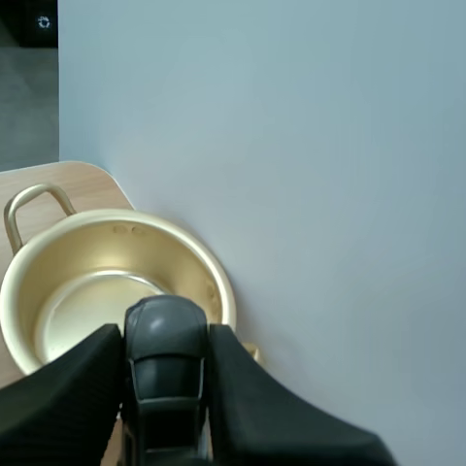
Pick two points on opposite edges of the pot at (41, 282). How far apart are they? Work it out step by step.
Physical size ≈ 15.3 cm
Edge pixels: (0, 286), (200, 242)
Size in pixels = √((200 − 0)² + (286 − 242)²) = 205 px
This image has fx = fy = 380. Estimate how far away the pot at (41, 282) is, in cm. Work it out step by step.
Depth = focal length × physical size ÷ size in pixels = 380 × 15.3 ÷ 205 = 28.4 cm
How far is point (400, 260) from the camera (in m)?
0.191
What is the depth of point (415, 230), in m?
0.180
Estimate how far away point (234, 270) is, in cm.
30.9
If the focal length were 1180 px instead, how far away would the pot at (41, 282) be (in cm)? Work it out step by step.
Depth = focal length × physical size ÷ size in pixels = 1180 × 15.3 ÷ 205 = 88.1 cm
